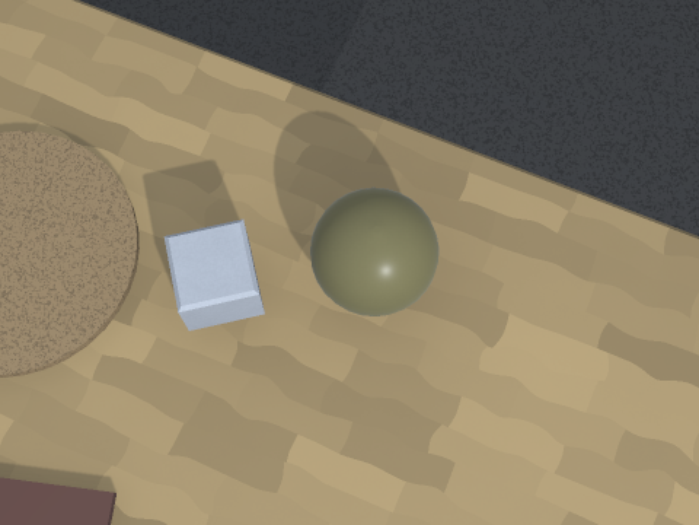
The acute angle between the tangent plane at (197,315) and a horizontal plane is 89 deg.
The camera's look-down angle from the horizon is 71 deg.
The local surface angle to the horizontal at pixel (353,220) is 23 deg.
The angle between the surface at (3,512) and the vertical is 90 deg.
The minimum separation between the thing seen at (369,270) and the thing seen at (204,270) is 17mm.
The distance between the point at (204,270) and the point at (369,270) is 51mm.
